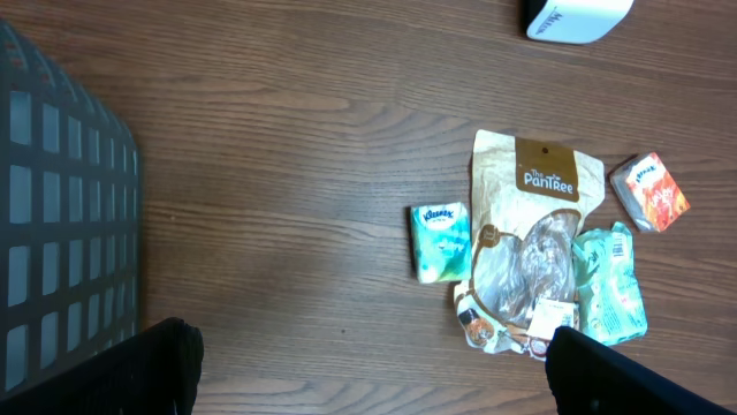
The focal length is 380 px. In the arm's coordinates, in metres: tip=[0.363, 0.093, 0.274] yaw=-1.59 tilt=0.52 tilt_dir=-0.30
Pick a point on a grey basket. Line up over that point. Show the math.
Grey basket: at (70, 189)
Spot straight below the gripper: (325, 254)
Gap right in the image ≈ -0.145 m
Gap up in the image ≈ 0.048 m
Image right, in the arm's axes = (cos(yaw), sin(yaw)) = (cos(-1.59), sin(-1.59)) = (-0.019, -1.000)
Image up, in the arm's axes = (-sin(yaw), cos(yaw)) = (1.000, -0.019)
Move = gap right × image right + gap up × image up = -0.145 × (-0.019, -1.000) + 0.048 × (1.000, -0.019) = (0.051, 0.144) m
New position = tip + move = (0.363, 0.093) + (0.051, 0.144) = (0.414, 0.237) m
Distance to move = √(0.051² + 0.144²) = 0.153 m
Already lined up (within 0.02 m)? 0.153 ≥ 0.02, so no
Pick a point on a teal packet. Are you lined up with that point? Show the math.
Teal packet: at (610, 299)
Spot straight below the gripper: (325, 254)
Gap right in the image ≈ 0.299 m
Gap up in the image ≈ -0.046 m
Image right, in the arm's axes = (cos(yaw), sin(yaw)) = (cos(-1.59), sin(-1.59)) = (-0.019, -1.000)
Image up, in the arm's axes = (-sin(yaw), cos(yaw)) = (1.000, -0.019)
Move = gap right × image right + gap up × image up = 0.299 × (-0.019, -1.000) + (-0.046) × (1.000, -0.019) = (-0.052, -0.298) m
New position = tip + move = (0.363, 0.093) + (-0.052, -0.298) = (0.311, -0.205) m
Distance to move = √((-0.052)² + (-0.298)²) = 0.303 m
Lined up (within 0.02 m)? 0.303 ≥ 0.02, so no
